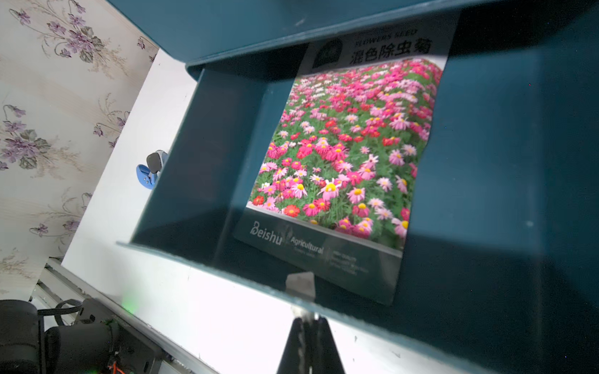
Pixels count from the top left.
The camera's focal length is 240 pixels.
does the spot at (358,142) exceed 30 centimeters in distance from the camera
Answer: no
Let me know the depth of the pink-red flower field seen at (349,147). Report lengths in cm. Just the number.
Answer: 13.8
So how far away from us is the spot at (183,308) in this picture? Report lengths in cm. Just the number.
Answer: 28.3
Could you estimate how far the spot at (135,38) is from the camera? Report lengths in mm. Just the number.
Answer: 591
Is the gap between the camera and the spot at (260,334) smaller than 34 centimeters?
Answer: yes
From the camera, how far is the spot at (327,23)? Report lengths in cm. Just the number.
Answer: 10.2
